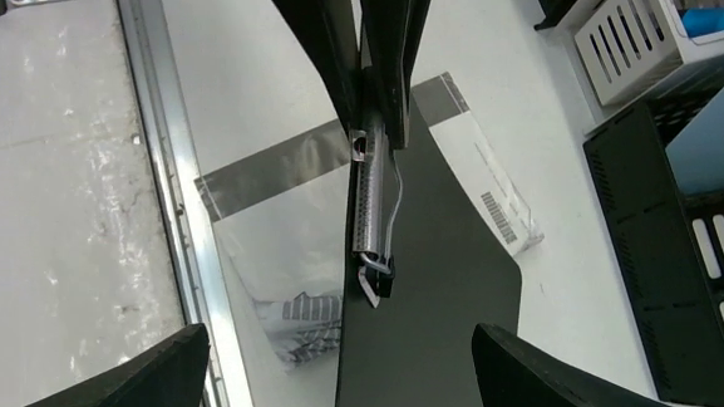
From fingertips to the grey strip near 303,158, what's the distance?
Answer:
Approximately 31.3 cm.
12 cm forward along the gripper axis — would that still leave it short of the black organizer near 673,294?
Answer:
yes
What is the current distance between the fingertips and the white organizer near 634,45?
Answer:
roughly 40.2 cm
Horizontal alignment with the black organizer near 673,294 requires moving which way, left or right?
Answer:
My answer: right.
